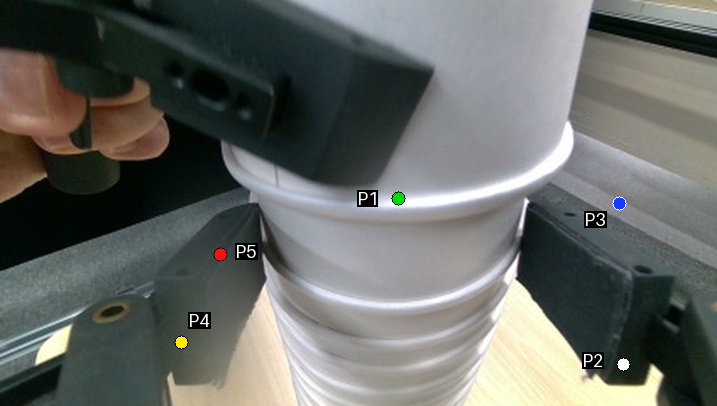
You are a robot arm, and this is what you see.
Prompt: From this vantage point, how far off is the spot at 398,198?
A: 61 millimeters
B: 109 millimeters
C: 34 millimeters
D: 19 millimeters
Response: A

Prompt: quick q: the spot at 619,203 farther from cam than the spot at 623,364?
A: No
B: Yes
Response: B

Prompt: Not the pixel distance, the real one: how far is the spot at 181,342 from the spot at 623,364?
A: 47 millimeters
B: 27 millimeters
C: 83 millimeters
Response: C

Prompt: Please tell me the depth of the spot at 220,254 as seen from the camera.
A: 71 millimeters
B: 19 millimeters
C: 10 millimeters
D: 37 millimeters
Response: A

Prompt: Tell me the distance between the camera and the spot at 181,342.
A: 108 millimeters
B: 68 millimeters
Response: B

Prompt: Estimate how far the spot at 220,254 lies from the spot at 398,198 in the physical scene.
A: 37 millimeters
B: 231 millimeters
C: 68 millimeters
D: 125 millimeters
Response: A

